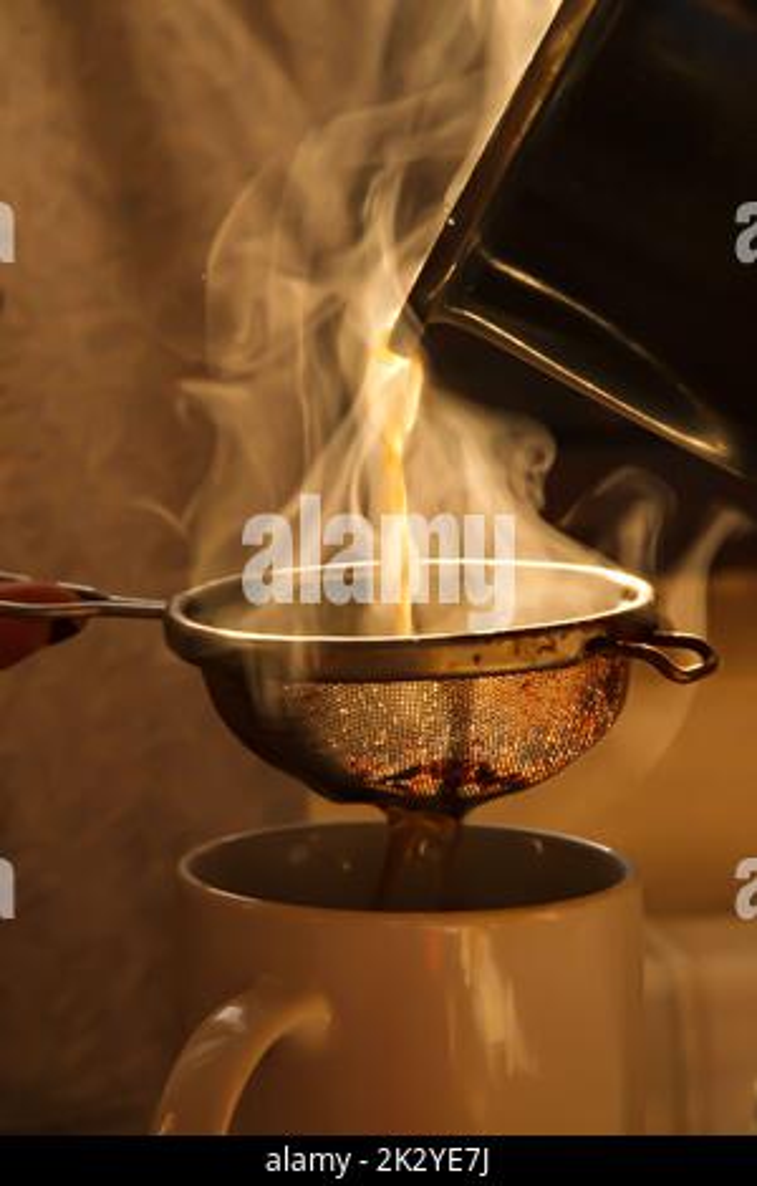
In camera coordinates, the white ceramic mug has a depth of 45.6cm.
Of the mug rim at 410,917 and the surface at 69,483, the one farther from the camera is the surface at 69,483.
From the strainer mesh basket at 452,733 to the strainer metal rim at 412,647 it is 2.8cm.
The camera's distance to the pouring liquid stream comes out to 51.2cm.
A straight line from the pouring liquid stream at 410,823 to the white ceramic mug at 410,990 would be 6.0cm long.
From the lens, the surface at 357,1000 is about 45.7cm away.
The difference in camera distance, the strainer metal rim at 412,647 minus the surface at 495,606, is -7.8cm.
